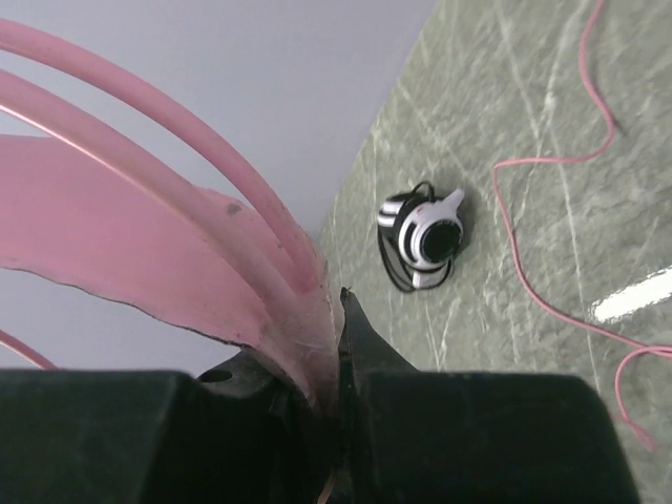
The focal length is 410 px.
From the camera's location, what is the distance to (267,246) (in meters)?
0.089

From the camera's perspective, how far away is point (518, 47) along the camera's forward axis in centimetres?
48.2

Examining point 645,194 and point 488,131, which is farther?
point 488,131

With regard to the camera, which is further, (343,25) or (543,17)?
(343,25)

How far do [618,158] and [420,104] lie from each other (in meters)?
0.347

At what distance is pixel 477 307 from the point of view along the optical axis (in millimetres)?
581

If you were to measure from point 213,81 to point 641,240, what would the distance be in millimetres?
606

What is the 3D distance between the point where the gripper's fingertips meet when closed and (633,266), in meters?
0.360

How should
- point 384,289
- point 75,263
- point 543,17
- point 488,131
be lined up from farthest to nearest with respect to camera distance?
point 384,289, point 488,131, point 543,17, point 75,263

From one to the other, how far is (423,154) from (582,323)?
0.354 m

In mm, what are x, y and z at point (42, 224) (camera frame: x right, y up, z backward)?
(-56, 5, -76)

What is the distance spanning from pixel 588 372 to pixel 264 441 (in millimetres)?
474

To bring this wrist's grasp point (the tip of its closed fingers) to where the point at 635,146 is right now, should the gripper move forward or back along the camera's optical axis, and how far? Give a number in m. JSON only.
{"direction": "forward", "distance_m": 0.222}

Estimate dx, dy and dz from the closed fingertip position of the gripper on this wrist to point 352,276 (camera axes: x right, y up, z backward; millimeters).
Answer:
(25, -44, -815)

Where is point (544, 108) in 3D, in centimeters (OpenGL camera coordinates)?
(22.4, 15.7, -45.7)

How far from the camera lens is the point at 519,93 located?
0.486 m

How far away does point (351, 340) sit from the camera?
96mm

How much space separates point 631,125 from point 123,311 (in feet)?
3.113

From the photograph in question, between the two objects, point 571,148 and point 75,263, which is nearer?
point 75,263

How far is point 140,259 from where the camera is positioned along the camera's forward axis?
0.076 m

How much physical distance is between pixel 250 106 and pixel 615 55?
533mm

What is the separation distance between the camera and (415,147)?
0.691 m

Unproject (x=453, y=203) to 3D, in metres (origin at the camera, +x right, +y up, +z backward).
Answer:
(0.149, 0.063, -0.562)

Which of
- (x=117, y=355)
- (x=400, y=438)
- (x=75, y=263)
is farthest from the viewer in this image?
(x=117, y=355)

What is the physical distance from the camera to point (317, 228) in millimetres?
1135

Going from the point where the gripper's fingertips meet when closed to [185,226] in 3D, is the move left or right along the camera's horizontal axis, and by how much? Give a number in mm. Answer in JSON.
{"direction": "left", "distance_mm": 25}

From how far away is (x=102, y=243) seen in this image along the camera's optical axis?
75 millimetres
